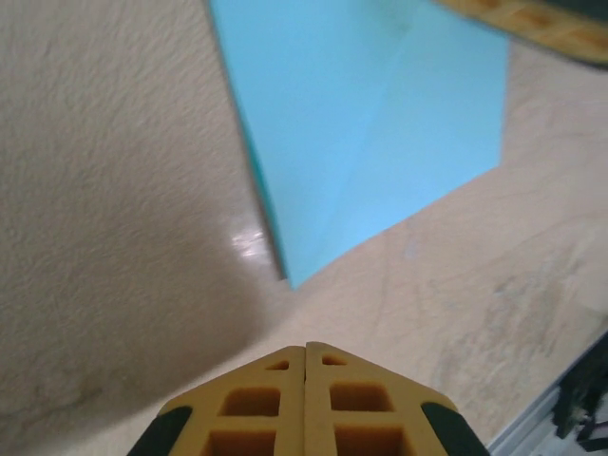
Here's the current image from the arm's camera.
### How far is the blue paper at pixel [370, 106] in front of your fingers, counting only the direction they point? Measure in centimetres.
3.4 cm

### Homework: in the wrist camera image, how far above or below the gripper axis is the blue paper? Measure in centimetres.
5.7 cm up

### Looking at the gripper, is the blue paper off to its left or its right?
right

